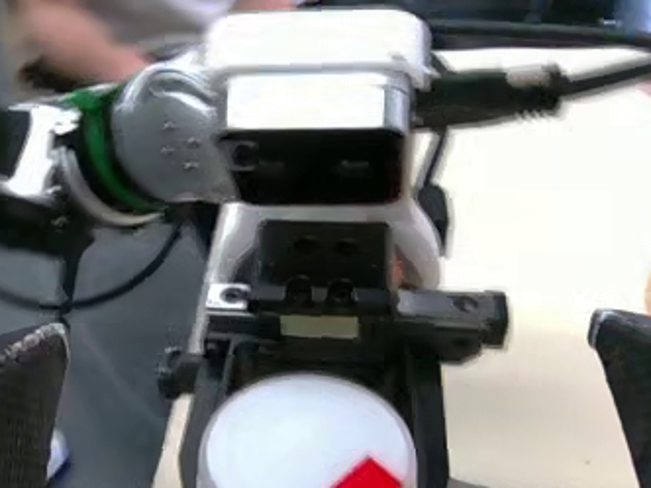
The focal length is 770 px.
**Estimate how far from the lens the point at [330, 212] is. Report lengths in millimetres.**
191 millimetres

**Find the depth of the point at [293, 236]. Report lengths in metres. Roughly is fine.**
0.19 metres

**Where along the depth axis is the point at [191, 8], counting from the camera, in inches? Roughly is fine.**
42 inches

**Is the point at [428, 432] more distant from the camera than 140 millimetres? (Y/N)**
Y

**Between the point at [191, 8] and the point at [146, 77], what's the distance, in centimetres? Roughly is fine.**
83 centimetres

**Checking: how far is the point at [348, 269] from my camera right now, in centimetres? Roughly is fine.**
19 centimetres

